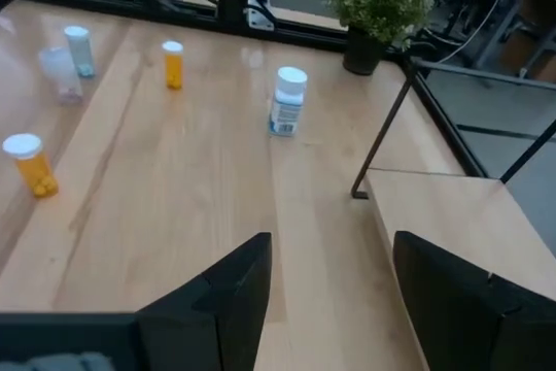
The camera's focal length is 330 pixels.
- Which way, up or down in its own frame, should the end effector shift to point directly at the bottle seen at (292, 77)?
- Move the gripper up.
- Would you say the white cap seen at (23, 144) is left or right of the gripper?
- My answer: left.
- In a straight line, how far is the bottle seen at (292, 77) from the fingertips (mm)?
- 350 millimetres from the fingertips.
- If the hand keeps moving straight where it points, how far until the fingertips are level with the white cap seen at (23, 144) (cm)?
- Approx. 18.3 centimetres.
